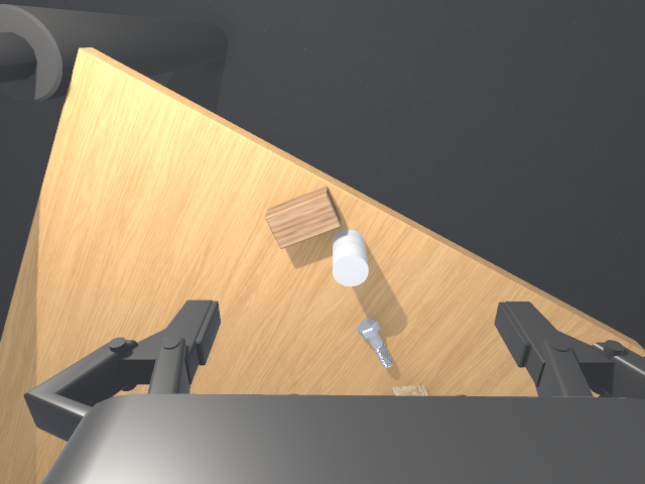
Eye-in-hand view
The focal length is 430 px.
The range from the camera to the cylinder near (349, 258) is 45.6 centimetres.
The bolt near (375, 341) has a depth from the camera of 56.2 centimetres.
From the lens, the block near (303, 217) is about 47.7 centimetres away.
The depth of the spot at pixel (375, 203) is 51.8 centimetres.
